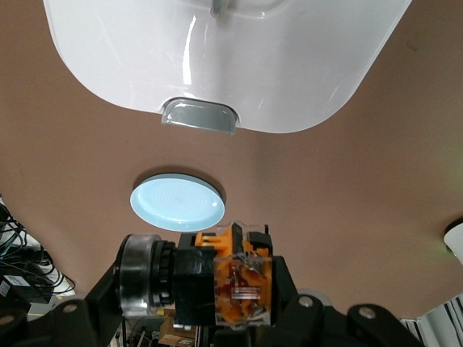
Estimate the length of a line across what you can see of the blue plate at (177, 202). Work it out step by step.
Physical span ≈ 17.9 cm
Opposite edges: (131, 202), (222, 202)
Apparent span = 222 - 131 = 91 px
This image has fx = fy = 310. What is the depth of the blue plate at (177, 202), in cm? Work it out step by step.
Distance = focal length * physical span / apparent span = 310 * 17.9 / 91 = 61.0 cm
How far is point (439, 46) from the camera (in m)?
0.368
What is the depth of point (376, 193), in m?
0.580
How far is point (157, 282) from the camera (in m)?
0.129
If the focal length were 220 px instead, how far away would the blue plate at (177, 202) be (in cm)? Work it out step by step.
Distance = focal length * physical span / apparent span = 220 * 17.9 / 91 = 43.3 cm
